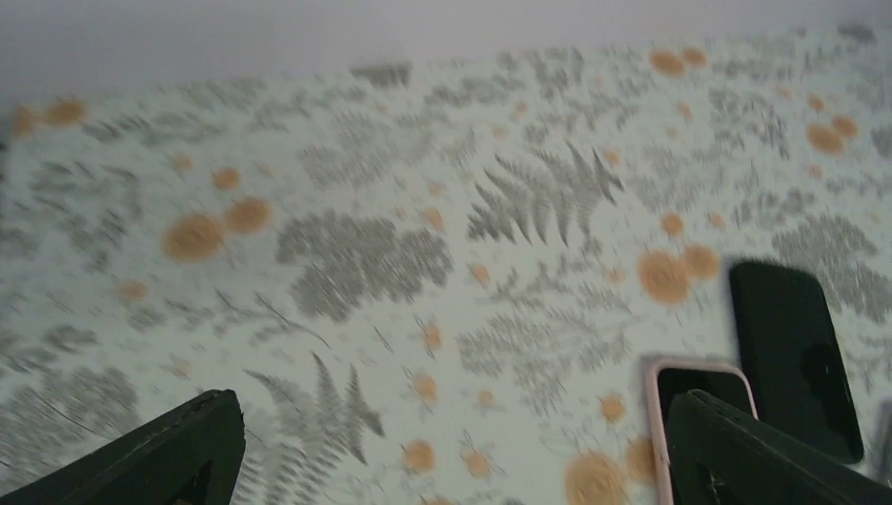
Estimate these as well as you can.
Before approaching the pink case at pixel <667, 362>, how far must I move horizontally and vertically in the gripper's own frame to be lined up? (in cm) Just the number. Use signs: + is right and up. 15.6, -14.2
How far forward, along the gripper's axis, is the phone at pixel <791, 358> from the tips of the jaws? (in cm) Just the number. 20.8
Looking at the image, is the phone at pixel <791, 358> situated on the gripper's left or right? right
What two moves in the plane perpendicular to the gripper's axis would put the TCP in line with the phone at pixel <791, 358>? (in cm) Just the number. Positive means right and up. 25.6, -14.7
